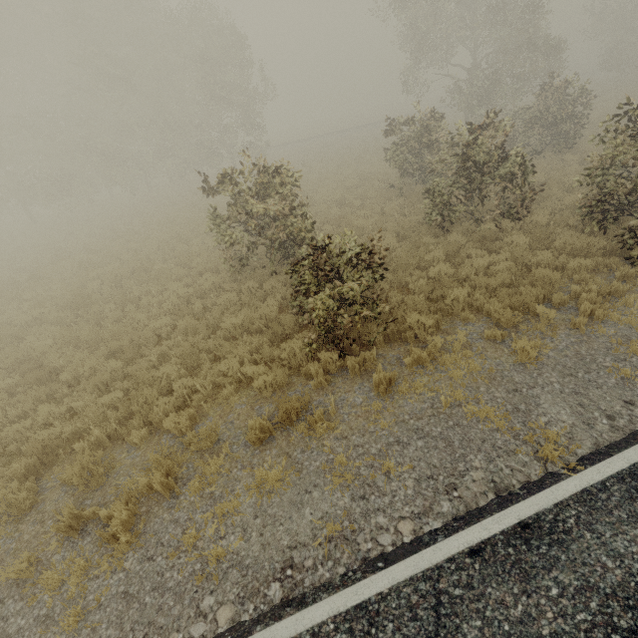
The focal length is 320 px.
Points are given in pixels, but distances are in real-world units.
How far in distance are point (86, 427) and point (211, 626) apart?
4619 mm

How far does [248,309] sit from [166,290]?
466cm

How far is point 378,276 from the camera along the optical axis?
6.67m

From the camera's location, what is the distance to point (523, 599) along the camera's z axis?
10.5ft

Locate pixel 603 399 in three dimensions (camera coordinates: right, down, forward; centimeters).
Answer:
(445, 126, 499)

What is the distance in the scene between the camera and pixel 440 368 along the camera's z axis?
6.11m

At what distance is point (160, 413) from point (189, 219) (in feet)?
51.3

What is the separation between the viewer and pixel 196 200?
22.7 meters

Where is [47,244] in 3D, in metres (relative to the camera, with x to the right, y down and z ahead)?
(-16.74, -4.58, 19.66)

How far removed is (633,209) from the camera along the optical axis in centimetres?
933

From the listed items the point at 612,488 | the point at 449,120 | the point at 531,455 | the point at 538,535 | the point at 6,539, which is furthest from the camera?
the point at 449,120

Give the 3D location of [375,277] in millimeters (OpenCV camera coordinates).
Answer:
(1270, -933, 7191)

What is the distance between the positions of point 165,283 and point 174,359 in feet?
17.2

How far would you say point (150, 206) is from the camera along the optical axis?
2544cm

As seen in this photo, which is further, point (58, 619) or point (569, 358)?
point (569, 358)

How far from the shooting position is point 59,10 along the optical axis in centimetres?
2308

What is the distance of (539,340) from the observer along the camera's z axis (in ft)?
20.2

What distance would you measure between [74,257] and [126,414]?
1368 cm

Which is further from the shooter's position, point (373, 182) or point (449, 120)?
point (449, 120)

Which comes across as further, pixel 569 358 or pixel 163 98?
pixel 163 98

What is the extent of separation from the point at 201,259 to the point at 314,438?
9.74m

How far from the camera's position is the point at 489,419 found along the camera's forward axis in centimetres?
507

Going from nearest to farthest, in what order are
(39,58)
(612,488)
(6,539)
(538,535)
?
(538,535)
(612,488)
(6,539)
(39,58)
